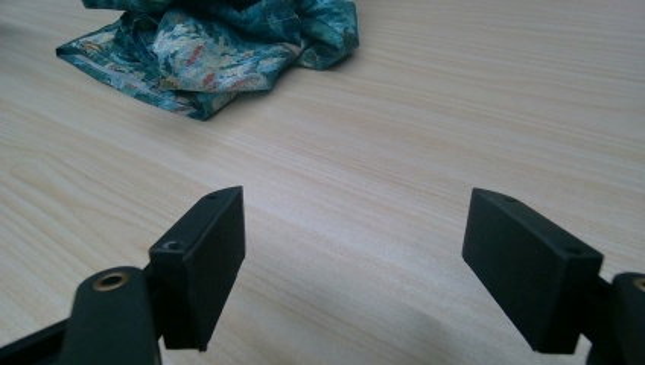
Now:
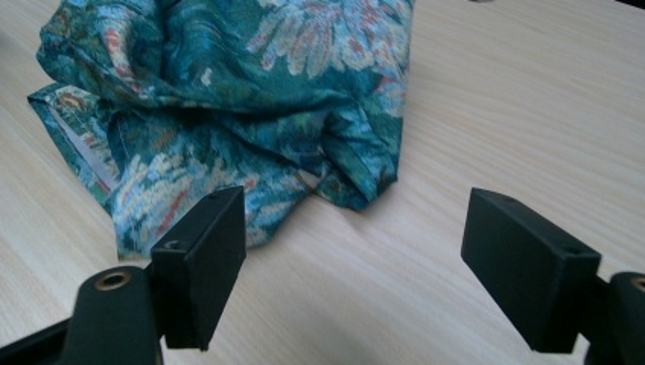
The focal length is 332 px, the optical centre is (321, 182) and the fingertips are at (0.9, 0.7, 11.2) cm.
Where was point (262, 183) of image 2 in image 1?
[256, 52]
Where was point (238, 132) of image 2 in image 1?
[234, 15]
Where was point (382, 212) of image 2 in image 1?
[353, 68]
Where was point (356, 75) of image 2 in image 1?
out of view
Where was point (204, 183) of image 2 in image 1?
[213, 47]
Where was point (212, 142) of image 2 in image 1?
[214, 26]
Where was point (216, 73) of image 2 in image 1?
out of view
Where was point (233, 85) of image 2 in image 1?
out of view
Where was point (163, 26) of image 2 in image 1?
out of view
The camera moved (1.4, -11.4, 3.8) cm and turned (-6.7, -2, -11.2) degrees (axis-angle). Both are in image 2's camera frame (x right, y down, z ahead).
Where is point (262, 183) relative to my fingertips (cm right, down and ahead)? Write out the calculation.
Same point in image 1: (256, 52)
Lens distortion: small
With the camera's turn undone = (256, 52) rotated by (6.7, 2, 11.2) degrees = (296, -4)
Disparity in y = -4 − 183 = -187 px
Pixels from centre = -4 − 182 = -186 px
Depth = (focal length × move down − pixels from centre × move ahead) ÷ disparity = (332 × (-11.4) − (-186) × 3.8) ÷ (-187) = (-3784.8 − (-706.8)) ÷ (-187) = -3078 ÷ (-187) = 16.5 cm
Right of the camera = (x − centre x) × depth ÷ focal length = (262 − 321) × 16.5 ÷ 332 = -2.9 cm
Down from the camera = (y − centre y) × depth ÷ focal length = (183 − 182) × 16.5 ÷ 332 = 0.0 cm
From the fingertips = (right, down, depth) − fingertips = (-2.9, 0.0, 16.5) − (0.9, 0.7, 11.2) = (-3.8, -0.7, 5.3) cm
Would the fingertips close on that exact spot? no
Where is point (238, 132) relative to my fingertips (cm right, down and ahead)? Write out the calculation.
Same point in image 1: (234, 15)
Lens distortion: small
With the camera's turn undone = (234, 15) rotated by (6.7, 2, 11.2) degrees = (281, -49)
Disparity in y = -49 − 132 = -181 px
Pixels from centre = -49 − 182 = -231 px
Depth = (focal length × move down − pixels from centre × move ahead) ÷ disparity = (332 × (-11.4) − (-231) × 3.8) ÷ (-181) = (-3784.8 − (-877.8)) ÷ (-181) = -2907 ÷ (-181) = 16.1 cm
Right of the camera = (x − centre x) × depth ÷ focal length = (238 − 321) × 16.1 ÷ 332 = -4.0 cm
Down from the camera = (y − centre y) × depth ÷ focal length = (132 − 182) × 16.1 ÷ 332 = -2.4 cm
From the fingertips = (right, down, depth) − fingertips = (-4.0, -2.4, 16.1) − (0.9, 0.7, 11.2) = (-4.9, -3.1, 4.9) cm
Would the fingertips close on that exact spot? no
